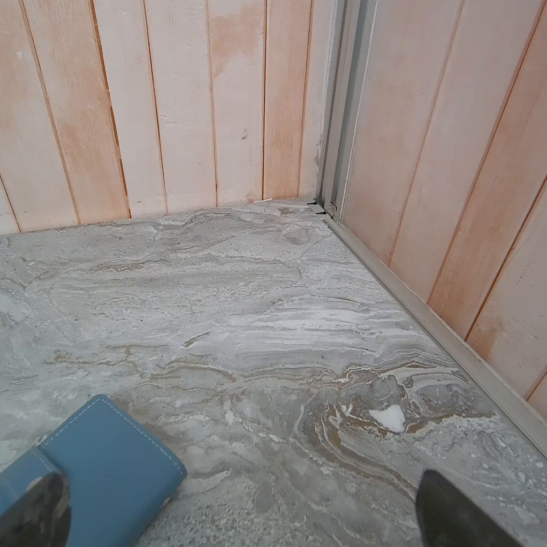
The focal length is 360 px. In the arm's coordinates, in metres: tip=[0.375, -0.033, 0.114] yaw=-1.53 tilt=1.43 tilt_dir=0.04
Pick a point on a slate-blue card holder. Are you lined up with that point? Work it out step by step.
Slate-blue card holder: at (115, 460)
Where the gripper would land if lowered straight down: below the image
Error right in the image ~ -0.065 m
Error up in the image ~ 0.058 m
Image right, in the arm's axes = (cos(yaw), sin(yaw)) = (cos(-1.53), sin(-1.53)) = (0.041, -0.999)
Image up, in the arm's axes = (-sin(yaw), cos(yaw)) = (0.999, 0.041)
Move = error right * image right + error up * image up = -0.065 * (0.041, -0.999) + 0.058 * (0.999, 0.041) = (0.055, 0.067) m
New position = tip + move = (0.375, -0.033) + (0.055, 0.067) = (0.430, 0.034) m
Distance to move = sqrt(0.055**2 + 0.067**2) = 0.087 m
Lined up (within 0.02 m)? 0.087 >= 0.02, so no
